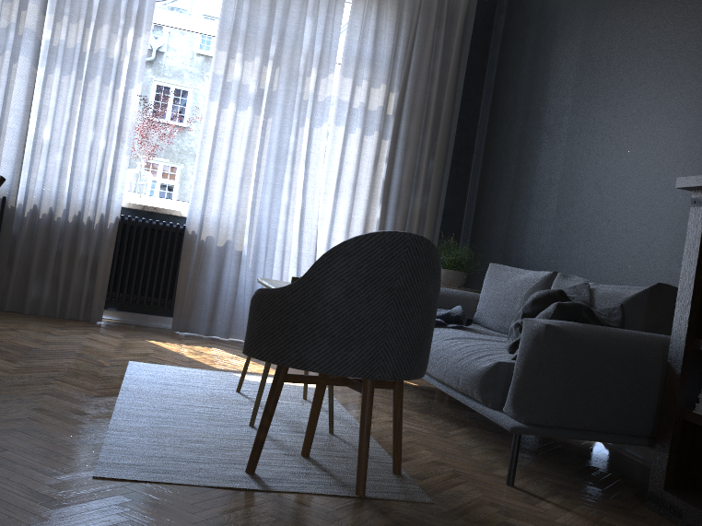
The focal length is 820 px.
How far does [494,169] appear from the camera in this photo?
19.2 ft

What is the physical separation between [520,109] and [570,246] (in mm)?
1387

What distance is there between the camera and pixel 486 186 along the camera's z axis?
595 cm

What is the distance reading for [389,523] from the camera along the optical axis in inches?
89.3

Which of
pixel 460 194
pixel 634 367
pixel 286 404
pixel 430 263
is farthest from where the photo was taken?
pixel 460 194

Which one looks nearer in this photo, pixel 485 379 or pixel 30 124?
pixel 485 379

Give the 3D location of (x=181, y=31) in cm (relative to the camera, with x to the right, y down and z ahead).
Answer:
(-124, -169, 602)

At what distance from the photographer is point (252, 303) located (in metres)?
2.58

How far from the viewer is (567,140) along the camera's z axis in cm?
478

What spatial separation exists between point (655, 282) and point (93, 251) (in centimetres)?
363

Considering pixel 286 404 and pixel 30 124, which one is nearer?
pixel 286 404

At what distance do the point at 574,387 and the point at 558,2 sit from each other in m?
3.24

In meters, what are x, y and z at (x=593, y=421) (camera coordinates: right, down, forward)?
(0.85, 0.56, 2.84)

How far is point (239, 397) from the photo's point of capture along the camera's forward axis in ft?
12.2

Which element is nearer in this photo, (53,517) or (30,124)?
(53,517)

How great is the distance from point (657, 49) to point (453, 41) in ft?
7.60

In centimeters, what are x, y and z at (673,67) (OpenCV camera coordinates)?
(154, -93, 379)

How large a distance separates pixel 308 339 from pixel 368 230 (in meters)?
3.53

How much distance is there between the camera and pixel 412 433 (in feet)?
11.5

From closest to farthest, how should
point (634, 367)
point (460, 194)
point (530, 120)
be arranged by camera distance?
1. point (634, 367)
2. point (530, 120)
3. point (460, 194)

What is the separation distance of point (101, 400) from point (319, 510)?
4.40 ft

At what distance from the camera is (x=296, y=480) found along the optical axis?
2.55m

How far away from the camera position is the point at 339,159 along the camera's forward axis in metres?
5.91
